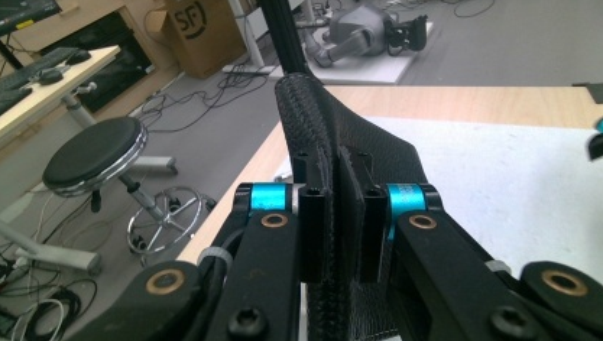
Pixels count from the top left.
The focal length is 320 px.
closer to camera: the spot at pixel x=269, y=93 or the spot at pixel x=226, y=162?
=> The spot at pixel x=226, y=162
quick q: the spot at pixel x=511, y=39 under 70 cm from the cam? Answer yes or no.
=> No
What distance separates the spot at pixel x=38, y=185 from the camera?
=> 199 cm
